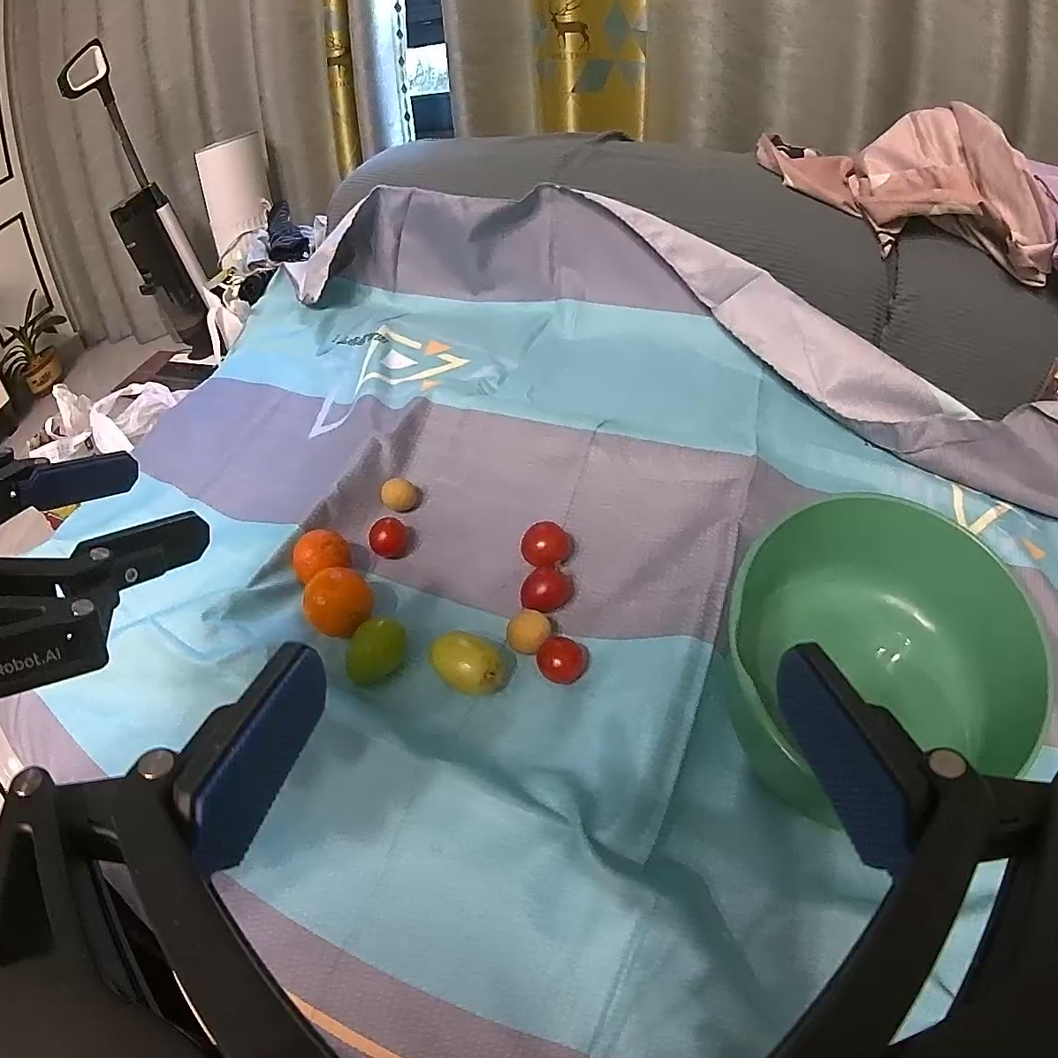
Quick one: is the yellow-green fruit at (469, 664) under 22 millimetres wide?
No.
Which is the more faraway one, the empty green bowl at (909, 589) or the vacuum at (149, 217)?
The vacuum.
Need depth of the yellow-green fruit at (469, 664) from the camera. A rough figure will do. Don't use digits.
Two hundred eighty-four millimetres.
